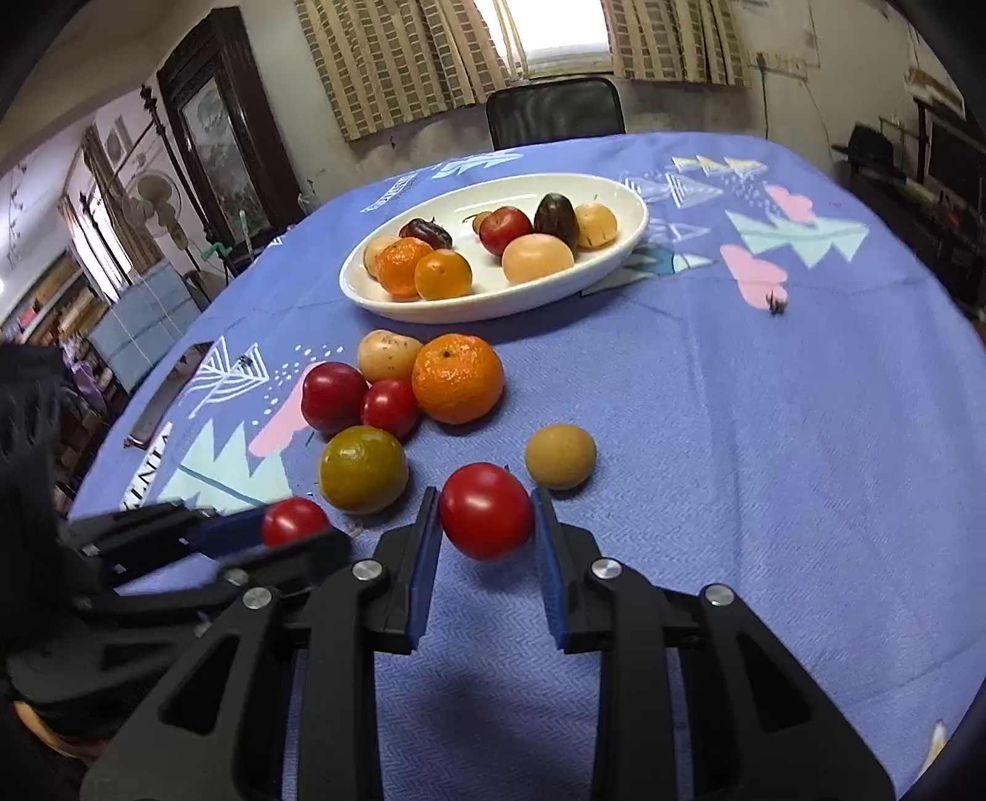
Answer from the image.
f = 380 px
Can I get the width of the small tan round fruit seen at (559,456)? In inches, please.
1.1in
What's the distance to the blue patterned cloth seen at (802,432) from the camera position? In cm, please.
12.9cm
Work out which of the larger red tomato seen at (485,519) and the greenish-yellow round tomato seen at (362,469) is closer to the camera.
the larger red tomato
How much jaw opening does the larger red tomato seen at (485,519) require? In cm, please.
2.7cm
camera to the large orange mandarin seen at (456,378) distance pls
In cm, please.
17.1cm
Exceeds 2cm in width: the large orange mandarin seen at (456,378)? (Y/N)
Y
